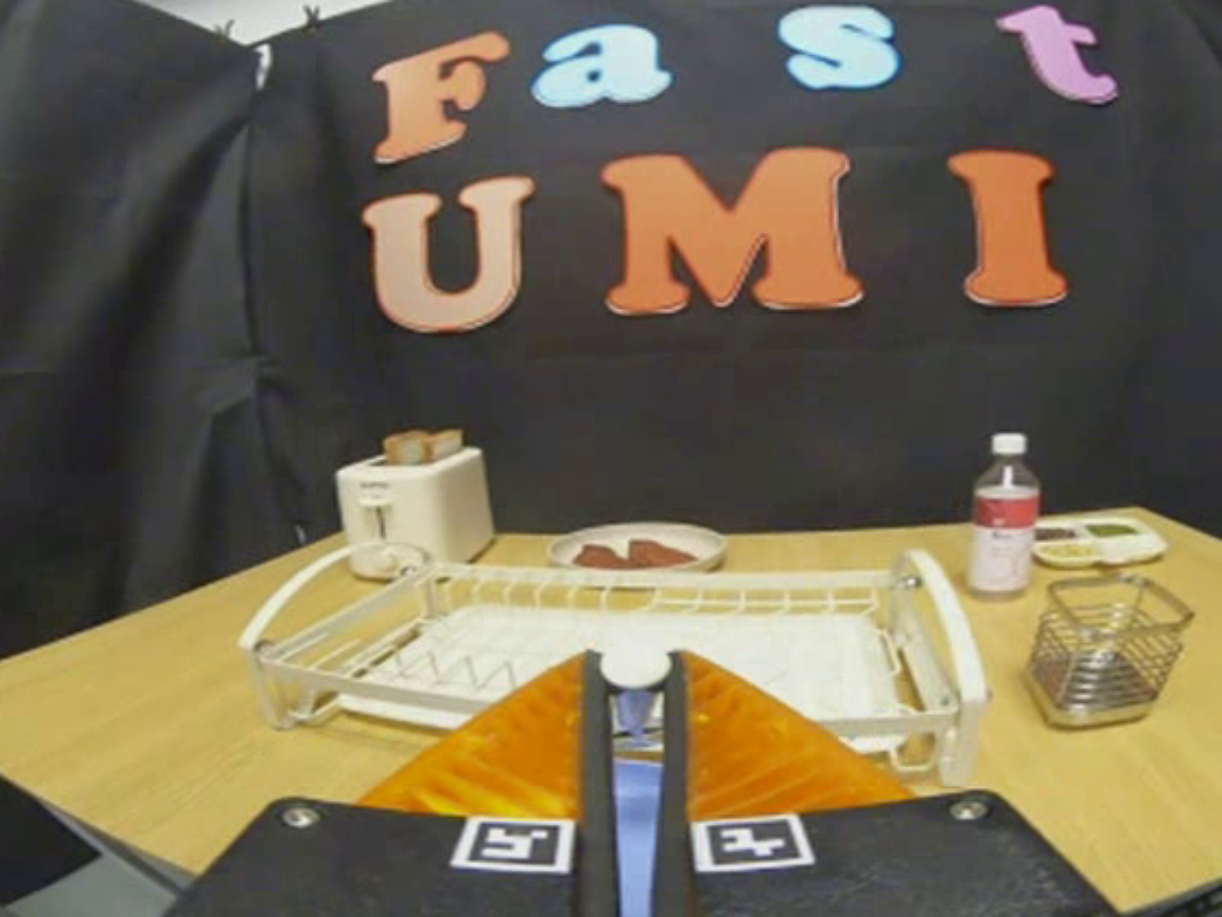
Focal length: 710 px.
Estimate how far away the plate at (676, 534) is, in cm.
83.2
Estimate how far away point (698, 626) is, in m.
0.571
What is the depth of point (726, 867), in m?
0.066
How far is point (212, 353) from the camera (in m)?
1.019
